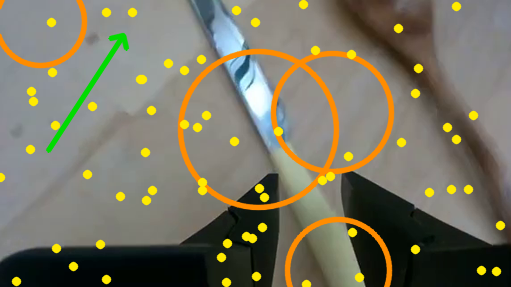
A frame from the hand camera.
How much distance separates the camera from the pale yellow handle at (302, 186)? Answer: ~131 millimetres
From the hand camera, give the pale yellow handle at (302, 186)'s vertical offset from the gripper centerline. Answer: 13 millimetres down
